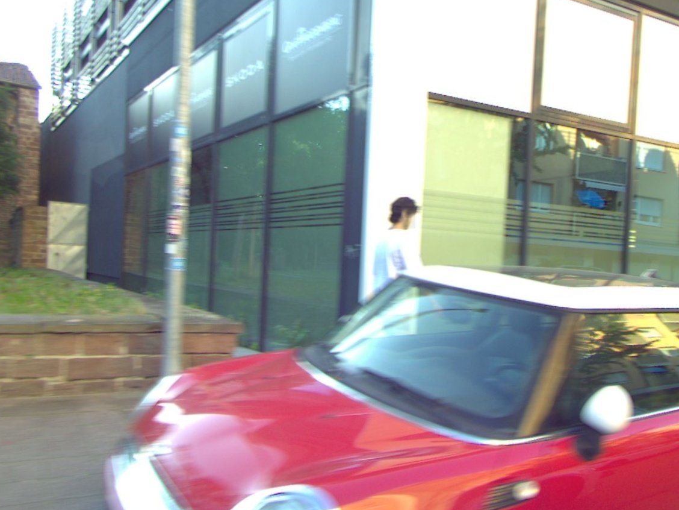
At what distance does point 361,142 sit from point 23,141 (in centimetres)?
1560

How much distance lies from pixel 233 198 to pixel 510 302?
13.6 m

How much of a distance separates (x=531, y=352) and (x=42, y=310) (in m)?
5.26

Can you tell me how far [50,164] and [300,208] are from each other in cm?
1114

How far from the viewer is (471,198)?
23248mm

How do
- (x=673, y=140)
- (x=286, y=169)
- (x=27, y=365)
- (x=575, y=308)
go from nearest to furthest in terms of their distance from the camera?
1. (x=575, y=308)
2. (x=27, y=365)
3. (x=673, y=140)
4. (x=286, y=169)

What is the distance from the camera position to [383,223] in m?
4.99

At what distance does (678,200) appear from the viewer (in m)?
35.1

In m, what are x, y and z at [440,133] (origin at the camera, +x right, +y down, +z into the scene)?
(1.06, -1.24, 6.40)

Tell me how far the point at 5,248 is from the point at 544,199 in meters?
22.7

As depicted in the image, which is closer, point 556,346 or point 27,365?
point 556,346

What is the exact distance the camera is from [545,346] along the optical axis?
2.35m

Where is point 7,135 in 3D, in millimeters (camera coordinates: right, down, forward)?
(-8404, -2896, 14673)

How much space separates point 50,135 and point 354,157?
66.8ft

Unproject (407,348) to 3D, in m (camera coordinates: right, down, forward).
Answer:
(0.37, 0.49, 3.23)

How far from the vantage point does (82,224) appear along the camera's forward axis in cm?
1674

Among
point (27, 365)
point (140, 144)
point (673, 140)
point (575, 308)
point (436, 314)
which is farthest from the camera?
point (140, 144)

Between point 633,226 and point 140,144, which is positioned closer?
point 140,144

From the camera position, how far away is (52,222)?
53.4ft

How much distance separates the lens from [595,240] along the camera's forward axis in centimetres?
2908

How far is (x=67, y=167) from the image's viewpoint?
19.4 m

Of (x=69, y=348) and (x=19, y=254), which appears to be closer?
(x=69, y=348)

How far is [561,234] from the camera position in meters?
27.8
